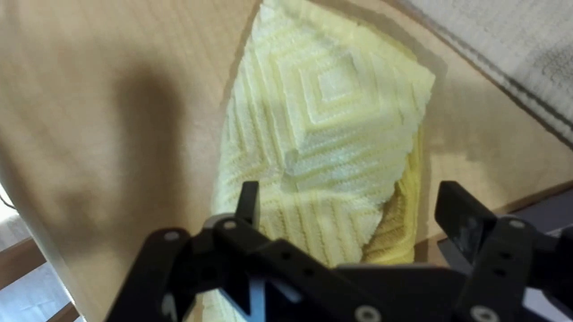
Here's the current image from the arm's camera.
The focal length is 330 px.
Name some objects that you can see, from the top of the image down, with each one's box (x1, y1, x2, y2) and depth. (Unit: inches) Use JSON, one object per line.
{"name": "yellow cloth", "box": [212, 0, 434, 267], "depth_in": 6.8}
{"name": "brown wooden chair", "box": [0, 238, 79, 322], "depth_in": 15.3}

